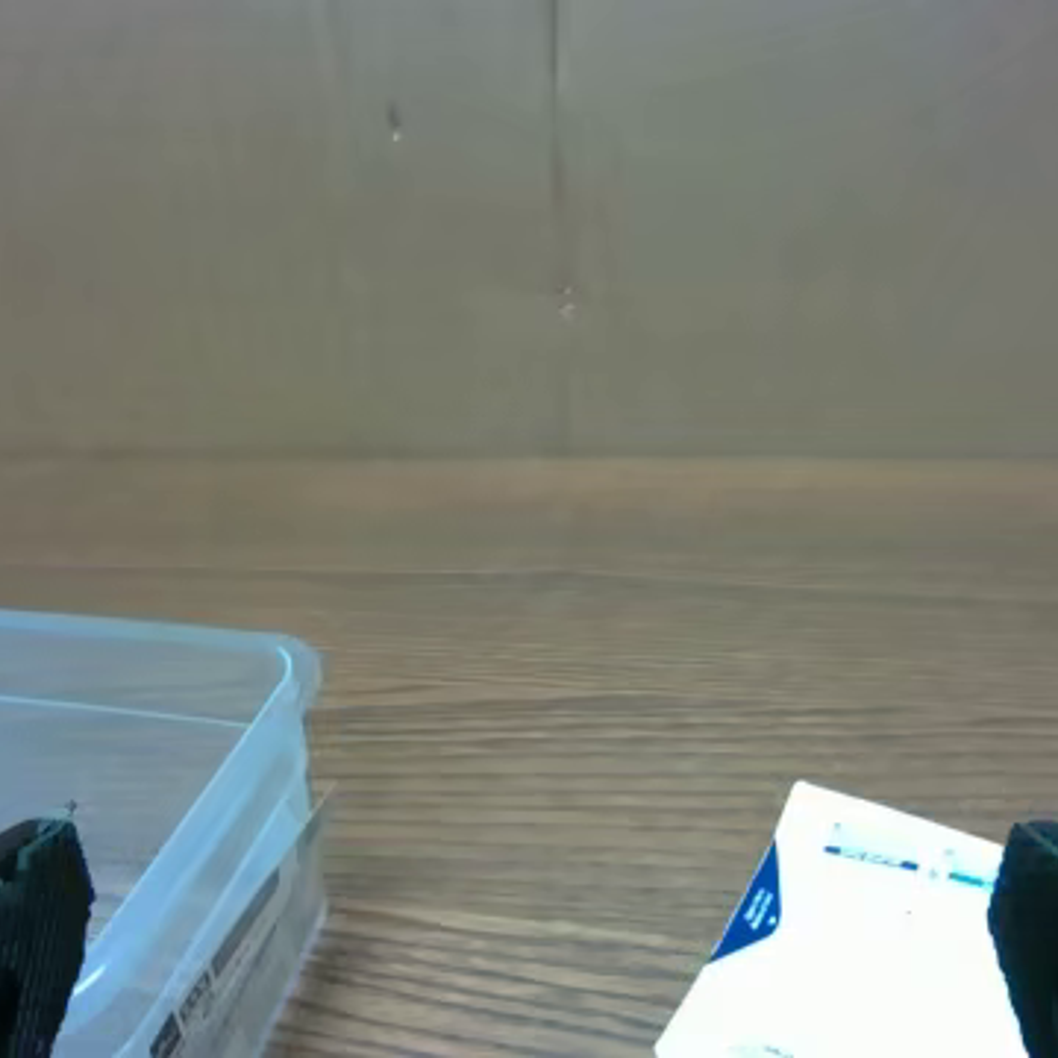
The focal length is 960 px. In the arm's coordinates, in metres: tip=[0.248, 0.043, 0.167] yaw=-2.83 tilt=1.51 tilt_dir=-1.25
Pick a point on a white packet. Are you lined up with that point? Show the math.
White packet: at (844, 912)
Going straight down, the gripper lands: below the picture
Offset right in the picture ≈ 0.077 m
Offset up in the picture ≈ 0.114 m
Picture right, in the arm's axes = (cos(yaw), sin(yaw)) = (cos(-2.83), sin(-2.83)) = (-0.952, -0.307)
Picture up, in the arm's axes = (-sin(yaw), cos(yaw)) = (0.307, -0.952)
Move = offset right × picture right + offset up × picture up = 0.077 × (-0.952, -0.307) + 0.114 × (0.307, -0.952) = (-0.038, -0.132) m
Target = tip + move = (0.248, 0.043) + (-0.038, -0.132) = (0.210, -0.089) m
Distance to move = √((-0.038)² + (-0.132)²) = 0.137 m
Lined up (within 0.02 m)? 0.137 ≥ 0.02, so no
